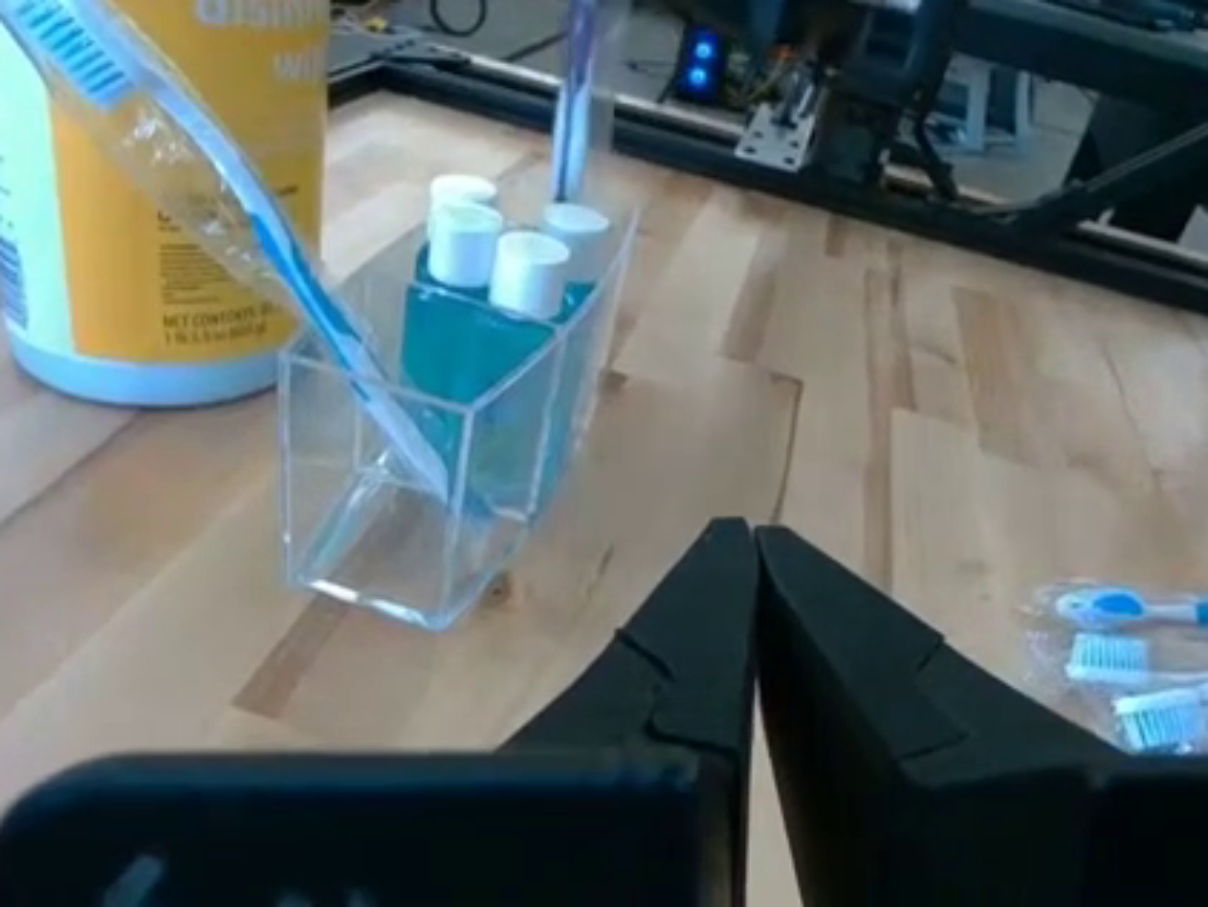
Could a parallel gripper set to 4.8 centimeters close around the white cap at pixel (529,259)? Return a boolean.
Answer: True
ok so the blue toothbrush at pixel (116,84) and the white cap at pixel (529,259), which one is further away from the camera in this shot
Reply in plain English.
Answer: The white cap, by depth.
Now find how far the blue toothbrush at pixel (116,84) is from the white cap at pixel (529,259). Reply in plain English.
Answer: It comes to 11.4 centimeters.
